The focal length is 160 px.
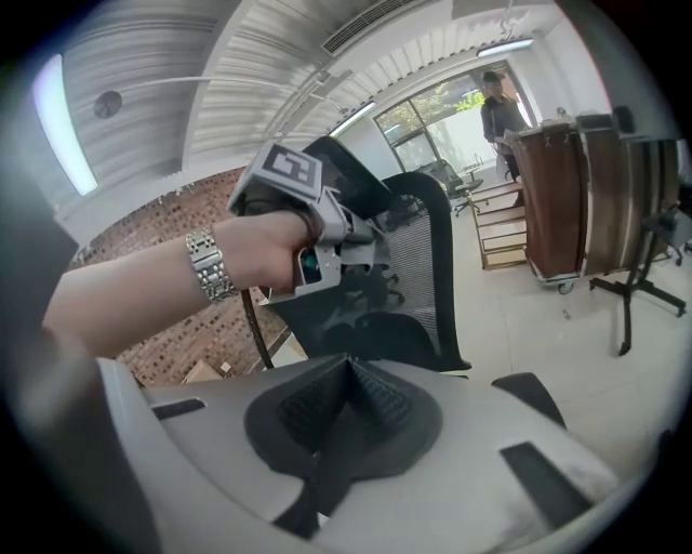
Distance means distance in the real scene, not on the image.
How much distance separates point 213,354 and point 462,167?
4798 millimetres

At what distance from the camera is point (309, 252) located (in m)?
0.170

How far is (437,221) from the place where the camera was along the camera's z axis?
0.244 m

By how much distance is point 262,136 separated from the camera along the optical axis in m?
1.922

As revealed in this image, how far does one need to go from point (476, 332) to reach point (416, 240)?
1.011 meters

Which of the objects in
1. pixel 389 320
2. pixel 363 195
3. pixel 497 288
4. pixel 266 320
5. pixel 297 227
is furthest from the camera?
pixel 266 320

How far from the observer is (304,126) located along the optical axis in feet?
7.570

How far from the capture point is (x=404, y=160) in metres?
2.995

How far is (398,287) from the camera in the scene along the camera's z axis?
0.317m

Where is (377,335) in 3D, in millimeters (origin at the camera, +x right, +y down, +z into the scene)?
(68, 145, 373)

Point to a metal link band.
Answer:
(205, 265)

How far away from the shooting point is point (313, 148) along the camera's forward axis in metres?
0.217

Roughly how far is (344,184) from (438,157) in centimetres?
376.9

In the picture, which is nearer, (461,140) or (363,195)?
(363,195)

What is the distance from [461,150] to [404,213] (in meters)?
3.721

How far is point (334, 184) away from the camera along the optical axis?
0.240m

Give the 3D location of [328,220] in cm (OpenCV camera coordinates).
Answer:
(-2.1, -5.5, 15.6)

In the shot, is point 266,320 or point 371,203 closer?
point 371,203
